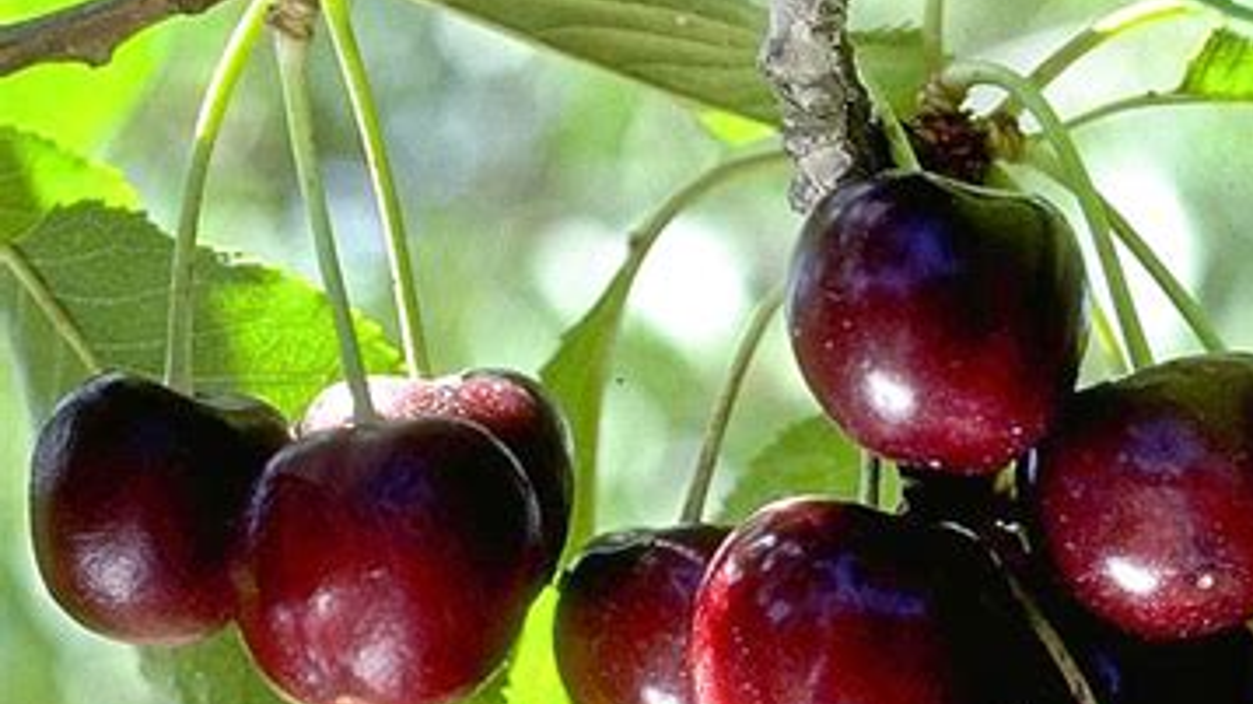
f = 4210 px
Question: How far is the green stem at (197, 190) from where the picture was taken in metres? Roughly is fine.
Answer: 0.35 meters

Question: Would the cherry stem at (320, 211) be more than 0.6 meters from the camera in this shot?
Answer: No

Question: Could you estimate how far the spot at pixel (575, 607) is from the camera in metres? Roughly is fine.
Answer: 0.35 meters

Question: What is the true 3D distance from the spot at pixel (183, 593) to the cherry stem at (320, 211) in metres? Roughly is fine.
Answer: 0.03 meters

Question: If I'm looking through this camera, how far away is the spot at pixel (981, 211) in metres? Roughly is fine.
Answer: 0.31 meters

Question: Check whether the distance from the camera to the spot at pixel (183, 593) exceeds 0.2 meters.
Answer: Yes

Question: What is the direct line distance between the green stem at (197, 190) and the spot at pixel (950, 551) in metres? Roughly is fine.
Answer: 0.08 meters

Question: What's the camera depth reading for the spot at pixel (950, 551) in metres? Roughly is fine.
Answer: 0.32 meters

